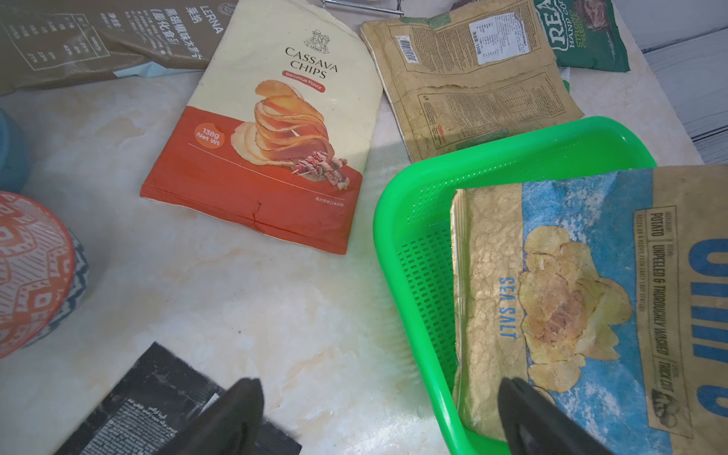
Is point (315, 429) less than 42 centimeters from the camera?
Yes
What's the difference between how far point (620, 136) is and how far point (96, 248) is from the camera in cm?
8
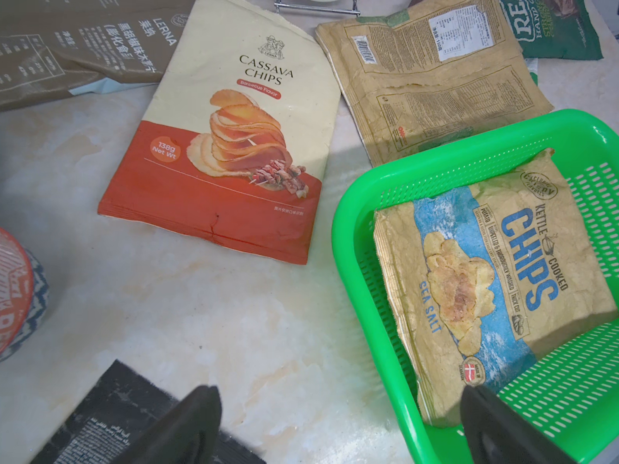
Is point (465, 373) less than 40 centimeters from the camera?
Yes
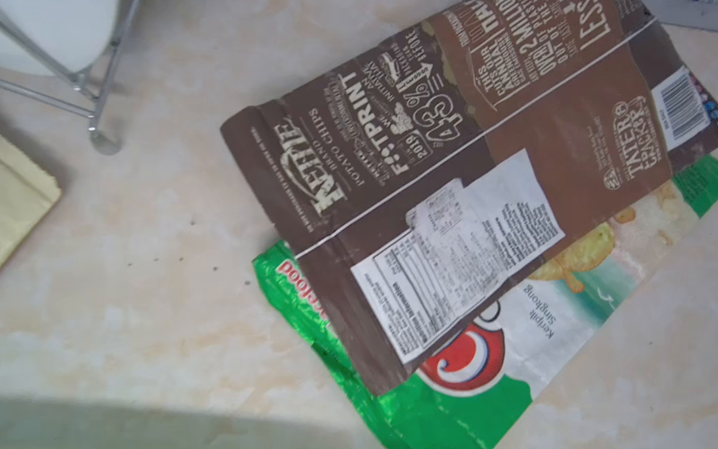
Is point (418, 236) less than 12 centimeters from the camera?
No
